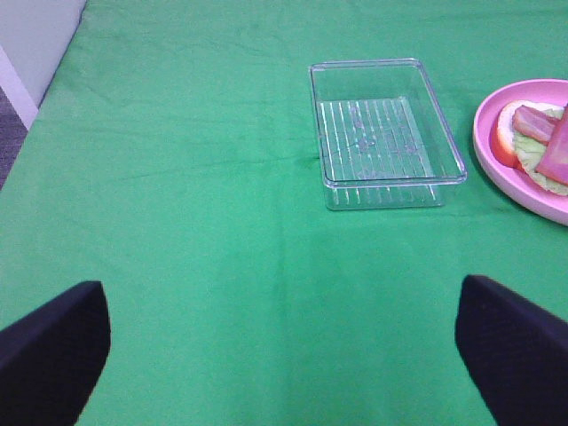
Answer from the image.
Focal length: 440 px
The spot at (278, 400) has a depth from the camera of 13.1 inches.
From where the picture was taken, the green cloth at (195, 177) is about 18.8 inches away.
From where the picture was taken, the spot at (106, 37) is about 25.6 inches away.
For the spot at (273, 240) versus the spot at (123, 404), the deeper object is the spot at (273, 240).
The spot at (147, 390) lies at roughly 13.4 inches from the camera.
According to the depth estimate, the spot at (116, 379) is 13.6 inches from the camera.
